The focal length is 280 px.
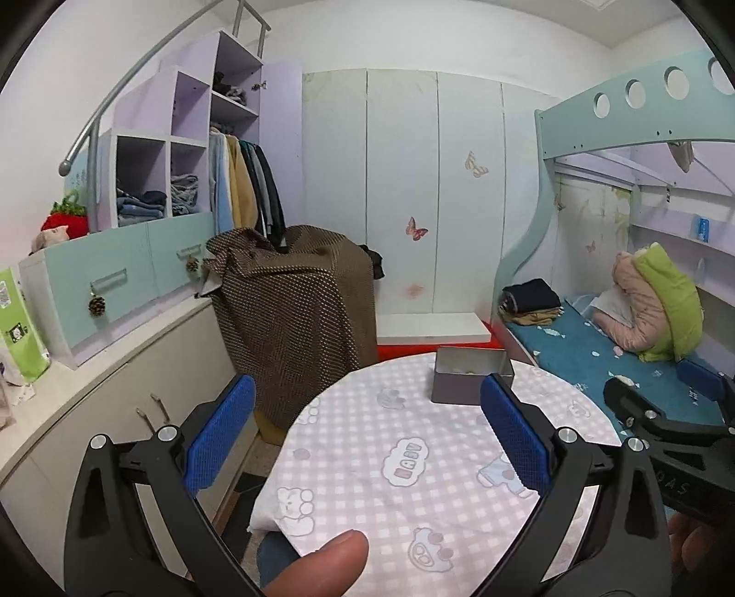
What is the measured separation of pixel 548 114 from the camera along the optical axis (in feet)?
3.55

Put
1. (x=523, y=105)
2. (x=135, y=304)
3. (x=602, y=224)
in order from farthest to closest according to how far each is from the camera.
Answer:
(x=602, y=224), (x=523, y=105), (x=135, y=304)

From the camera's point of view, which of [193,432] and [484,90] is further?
[484,90]

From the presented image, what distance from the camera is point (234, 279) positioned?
2.917ft

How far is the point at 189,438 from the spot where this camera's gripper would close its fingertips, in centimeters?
8.5

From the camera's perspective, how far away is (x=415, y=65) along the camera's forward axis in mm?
1199

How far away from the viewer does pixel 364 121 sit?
134.0 centimetres

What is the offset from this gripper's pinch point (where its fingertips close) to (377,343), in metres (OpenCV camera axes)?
(0.045, 0.192, 1.210)

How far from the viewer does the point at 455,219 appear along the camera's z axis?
148.6cm

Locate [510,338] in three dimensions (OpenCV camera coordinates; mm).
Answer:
(747, 225, 1341)

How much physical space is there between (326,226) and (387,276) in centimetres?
45.0

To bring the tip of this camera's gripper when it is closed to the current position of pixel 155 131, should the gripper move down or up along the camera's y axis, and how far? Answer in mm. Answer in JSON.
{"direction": "up", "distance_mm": 582}

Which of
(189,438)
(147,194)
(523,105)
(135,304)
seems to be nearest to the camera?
(189,438)

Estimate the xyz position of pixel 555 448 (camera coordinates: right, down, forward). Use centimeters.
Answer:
(5.5, 4.5, 6.1)

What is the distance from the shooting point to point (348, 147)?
4.578ft

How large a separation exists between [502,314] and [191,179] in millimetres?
1659

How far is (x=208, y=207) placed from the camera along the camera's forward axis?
971 millimetres

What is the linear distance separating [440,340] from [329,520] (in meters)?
1.19

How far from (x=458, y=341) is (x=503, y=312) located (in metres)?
0.34

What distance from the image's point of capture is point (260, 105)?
48.57 inches

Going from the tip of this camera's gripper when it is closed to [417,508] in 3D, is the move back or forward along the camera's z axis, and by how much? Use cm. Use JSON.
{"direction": "forward", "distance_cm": 14.2}

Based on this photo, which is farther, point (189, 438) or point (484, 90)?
point (484, 90)

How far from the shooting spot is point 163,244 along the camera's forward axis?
0.72 metres

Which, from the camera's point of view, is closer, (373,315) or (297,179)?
(373,315)

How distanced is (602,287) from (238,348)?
221.6 centimetres

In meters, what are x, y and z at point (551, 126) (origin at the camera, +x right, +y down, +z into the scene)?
(1.004, -0.929, 1.091)

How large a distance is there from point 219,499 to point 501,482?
39.57 inches
